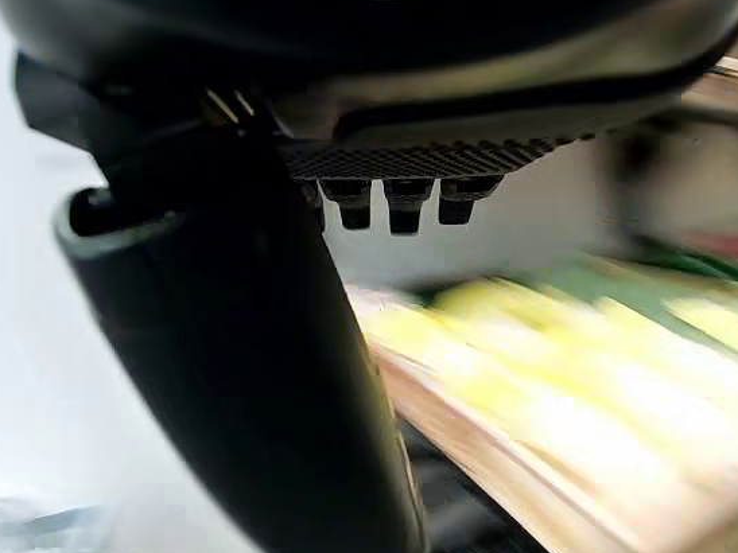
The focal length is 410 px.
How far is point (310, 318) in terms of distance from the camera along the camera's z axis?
2.52 inches

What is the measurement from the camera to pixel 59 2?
4.6cm

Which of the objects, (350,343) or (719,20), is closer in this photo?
(719,20)

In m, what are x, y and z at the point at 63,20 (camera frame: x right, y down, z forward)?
(-0.034, -0.029, 0.048)

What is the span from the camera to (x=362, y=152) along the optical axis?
7.4cm

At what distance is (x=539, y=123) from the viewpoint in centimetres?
6.5

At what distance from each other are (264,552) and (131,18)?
8.7 cm

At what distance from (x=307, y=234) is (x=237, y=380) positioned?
2.5 cm

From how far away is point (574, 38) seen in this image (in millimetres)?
50

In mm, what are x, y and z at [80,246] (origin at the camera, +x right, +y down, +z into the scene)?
(-37, -4, 54)

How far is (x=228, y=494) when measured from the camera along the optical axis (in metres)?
0.068

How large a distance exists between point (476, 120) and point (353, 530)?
0.256 ft

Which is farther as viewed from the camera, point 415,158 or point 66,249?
point 415,158

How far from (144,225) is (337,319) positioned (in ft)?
0.104

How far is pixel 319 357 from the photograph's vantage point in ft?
0.216

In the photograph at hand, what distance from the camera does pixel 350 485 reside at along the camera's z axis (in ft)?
0.242

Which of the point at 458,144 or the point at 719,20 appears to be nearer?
the point at 719,20

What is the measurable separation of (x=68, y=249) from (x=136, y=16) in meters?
0.030

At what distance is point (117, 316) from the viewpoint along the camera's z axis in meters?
0.056

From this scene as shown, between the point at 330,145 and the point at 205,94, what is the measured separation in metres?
0.022

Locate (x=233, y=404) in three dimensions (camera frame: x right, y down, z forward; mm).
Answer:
(-21, 20, 62)
